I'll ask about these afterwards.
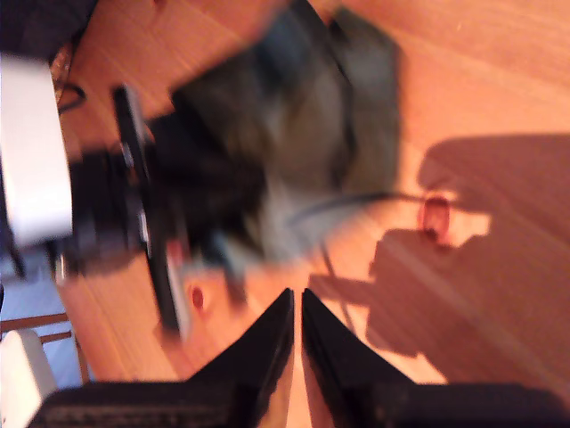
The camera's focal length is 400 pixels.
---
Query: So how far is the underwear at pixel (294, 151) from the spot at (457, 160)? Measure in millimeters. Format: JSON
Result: {"estimate_mm": 107}
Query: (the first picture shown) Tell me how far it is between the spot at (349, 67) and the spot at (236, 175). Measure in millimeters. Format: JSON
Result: {"estimate_mm": 101}
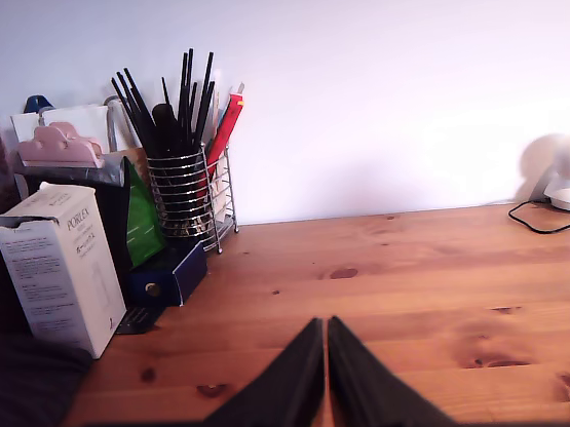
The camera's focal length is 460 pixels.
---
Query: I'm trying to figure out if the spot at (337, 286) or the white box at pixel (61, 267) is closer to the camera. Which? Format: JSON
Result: {"estimate": "white box at pixel (61, 267)"}
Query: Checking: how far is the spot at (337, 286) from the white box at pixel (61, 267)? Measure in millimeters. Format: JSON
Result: {"estimate_mm": 299}
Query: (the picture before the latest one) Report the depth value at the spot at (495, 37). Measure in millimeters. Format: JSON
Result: {"estimate_mm": 216}
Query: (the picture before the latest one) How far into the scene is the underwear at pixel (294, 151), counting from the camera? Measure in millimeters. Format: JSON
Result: {"estimate_mm": 278}
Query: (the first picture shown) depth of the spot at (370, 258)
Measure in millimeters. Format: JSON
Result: {"estimate_mm": 237}
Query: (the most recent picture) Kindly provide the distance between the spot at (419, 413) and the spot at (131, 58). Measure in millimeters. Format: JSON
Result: {"estimate_mm": 721}
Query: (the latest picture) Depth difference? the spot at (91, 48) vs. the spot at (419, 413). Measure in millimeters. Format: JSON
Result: {"estimate_mm": 624}
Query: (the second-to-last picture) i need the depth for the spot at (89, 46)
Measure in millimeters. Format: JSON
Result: {"estimate_mm": 481}
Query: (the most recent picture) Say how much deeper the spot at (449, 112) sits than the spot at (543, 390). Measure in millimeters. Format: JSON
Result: {"estimate_mm": 399}
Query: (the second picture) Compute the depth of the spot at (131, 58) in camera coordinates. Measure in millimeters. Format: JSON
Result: {"estimate_mm": 704}
